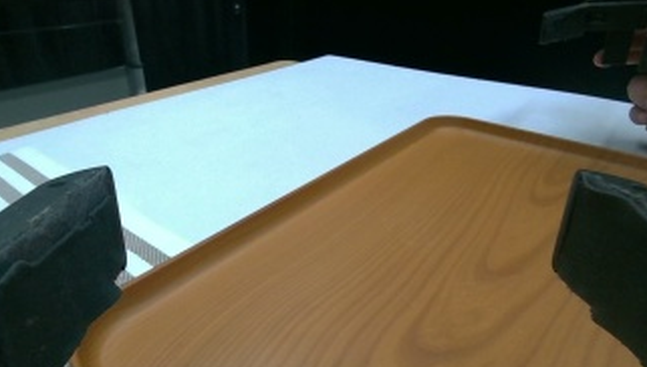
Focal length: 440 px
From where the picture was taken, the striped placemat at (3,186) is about 30.6 centimeters away.
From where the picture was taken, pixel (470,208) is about 29.1 centimeters away.
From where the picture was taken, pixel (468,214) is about 28.4 centimeters away.
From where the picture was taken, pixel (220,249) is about 23.4 centimeters away.
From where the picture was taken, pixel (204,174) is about 33.3 centimeters away.
